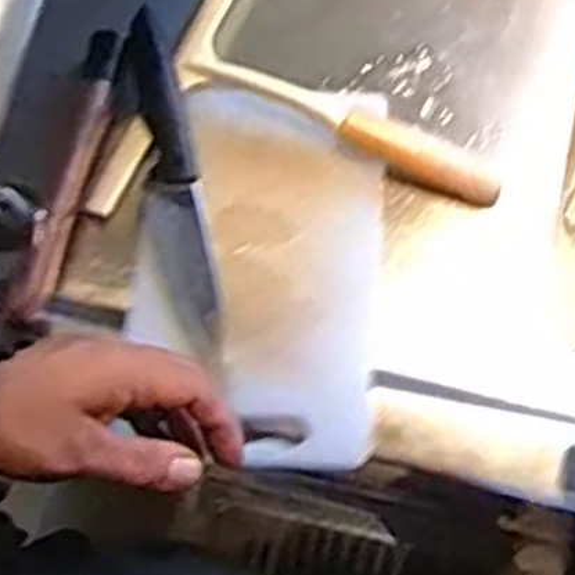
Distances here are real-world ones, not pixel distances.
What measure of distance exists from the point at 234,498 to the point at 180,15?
0.821 metres

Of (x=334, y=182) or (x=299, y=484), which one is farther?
(x=299, y=484)

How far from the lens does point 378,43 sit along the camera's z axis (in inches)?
27.06

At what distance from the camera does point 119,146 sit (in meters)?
0.670

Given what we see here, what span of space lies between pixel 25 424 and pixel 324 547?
95.0cm

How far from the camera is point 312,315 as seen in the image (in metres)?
0.617

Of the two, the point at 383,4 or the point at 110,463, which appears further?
the point at 383,4

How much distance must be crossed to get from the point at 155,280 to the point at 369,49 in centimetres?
21.2

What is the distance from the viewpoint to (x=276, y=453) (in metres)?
0.598

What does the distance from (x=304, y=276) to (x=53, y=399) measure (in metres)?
0.197

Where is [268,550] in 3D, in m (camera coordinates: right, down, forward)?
(-0.023, 0.338, 1.366)

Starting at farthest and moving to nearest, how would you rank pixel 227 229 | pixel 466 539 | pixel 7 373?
pixel 466 539
pixel 227 229
pixel 7 373

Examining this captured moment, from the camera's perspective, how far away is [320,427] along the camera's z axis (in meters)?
0.602

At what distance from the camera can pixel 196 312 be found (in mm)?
631

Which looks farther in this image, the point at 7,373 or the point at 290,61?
the point at 290,61

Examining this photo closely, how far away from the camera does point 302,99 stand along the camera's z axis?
66.6 cm

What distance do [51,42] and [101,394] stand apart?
1.003 feet

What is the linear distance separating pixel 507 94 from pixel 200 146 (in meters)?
0.205

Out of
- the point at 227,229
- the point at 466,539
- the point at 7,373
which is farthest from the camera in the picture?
the point at 466,539

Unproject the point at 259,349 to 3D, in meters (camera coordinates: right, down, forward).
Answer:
(-0.016, 0.036, 0.614)

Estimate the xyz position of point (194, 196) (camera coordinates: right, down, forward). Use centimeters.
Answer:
(-5.7, -5.7, 64.4)

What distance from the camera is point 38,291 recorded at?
642 mm

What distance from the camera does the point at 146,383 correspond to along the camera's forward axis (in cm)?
49.9
